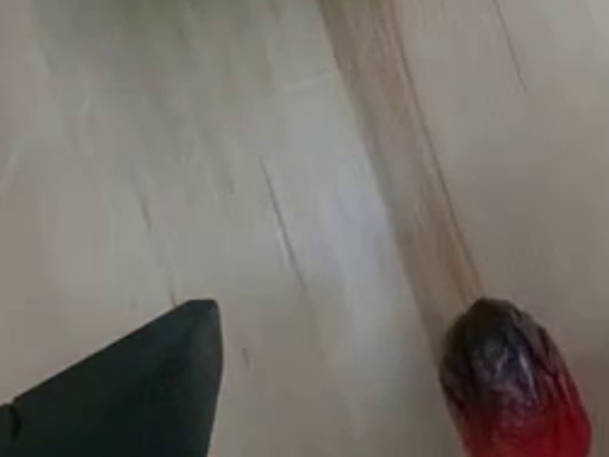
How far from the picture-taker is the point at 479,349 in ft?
0.32

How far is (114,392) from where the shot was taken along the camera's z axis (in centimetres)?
8.1

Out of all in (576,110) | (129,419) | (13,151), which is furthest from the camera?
(13,151)

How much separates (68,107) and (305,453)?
65mm

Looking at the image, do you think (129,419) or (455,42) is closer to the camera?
(129,419)

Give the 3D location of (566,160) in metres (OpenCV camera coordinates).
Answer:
(0.038, -0.010, 0.109)

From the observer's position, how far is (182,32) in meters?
0.12

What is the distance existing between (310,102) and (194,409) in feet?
0.16

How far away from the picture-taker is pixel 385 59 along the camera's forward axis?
116 millimetres

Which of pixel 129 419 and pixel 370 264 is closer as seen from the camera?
pixel 129 419

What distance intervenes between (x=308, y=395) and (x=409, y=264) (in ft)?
0.08

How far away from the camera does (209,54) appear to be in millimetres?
123

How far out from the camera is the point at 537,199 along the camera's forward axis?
0.362ft

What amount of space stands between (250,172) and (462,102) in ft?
0.11

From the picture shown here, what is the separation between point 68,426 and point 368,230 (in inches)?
2.18

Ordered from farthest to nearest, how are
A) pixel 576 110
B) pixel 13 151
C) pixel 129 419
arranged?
pixel 13 151, pixel 576 110, pixel 129 419

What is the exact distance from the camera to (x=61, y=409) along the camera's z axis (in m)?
0.08

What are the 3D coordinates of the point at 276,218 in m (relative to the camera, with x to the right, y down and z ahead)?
(-0.004, -0.002, 0.120)

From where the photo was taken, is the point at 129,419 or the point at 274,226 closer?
the point at 129,419

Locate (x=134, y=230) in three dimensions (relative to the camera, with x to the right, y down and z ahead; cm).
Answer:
(-2.6, 0.0, 12.6)

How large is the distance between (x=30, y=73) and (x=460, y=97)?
6.8cm

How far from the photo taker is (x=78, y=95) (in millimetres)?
128

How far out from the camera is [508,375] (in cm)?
9.7
